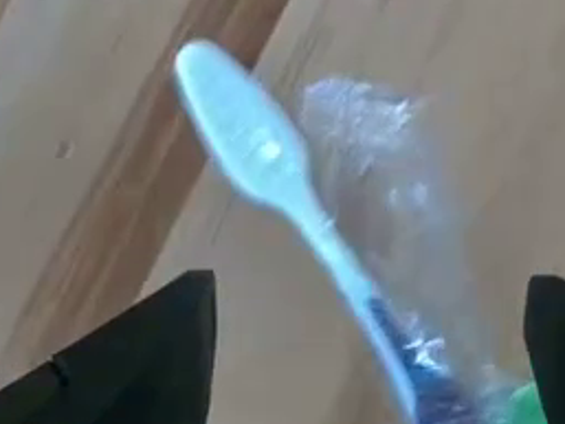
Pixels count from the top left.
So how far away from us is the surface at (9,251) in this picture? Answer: 13.4 centimetres
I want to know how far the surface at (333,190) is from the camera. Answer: 14.7 centimetres
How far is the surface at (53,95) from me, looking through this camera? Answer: 13.1 centimetres
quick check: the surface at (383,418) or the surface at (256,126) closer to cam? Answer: The surface at (256,126)
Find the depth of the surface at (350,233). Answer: 15.0 centimetres
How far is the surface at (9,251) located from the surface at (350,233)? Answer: 6.7 centimetres
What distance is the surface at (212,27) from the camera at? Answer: 13.6 centimetres
